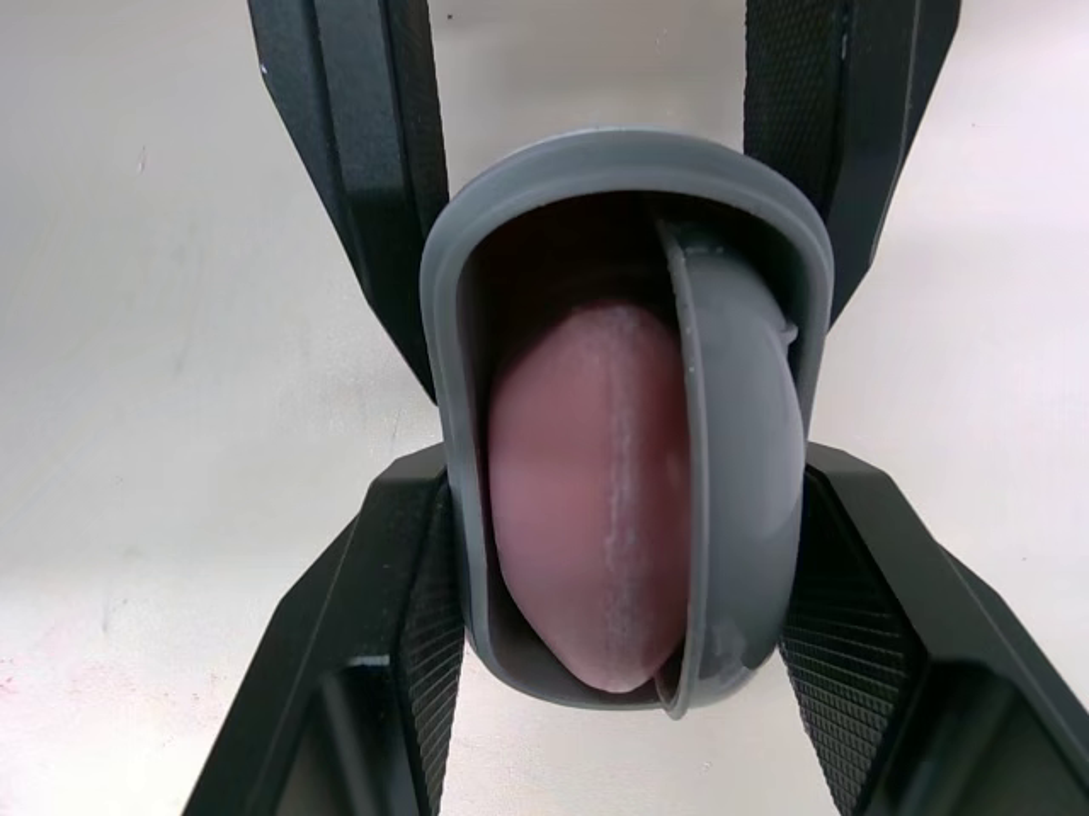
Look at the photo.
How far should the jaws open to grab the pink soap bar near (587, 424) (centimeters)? 1.9 cm.
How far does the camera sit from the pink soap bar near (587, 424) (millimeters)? 60 mm.
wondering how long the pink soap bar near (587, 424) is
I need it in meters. 0.038 m.
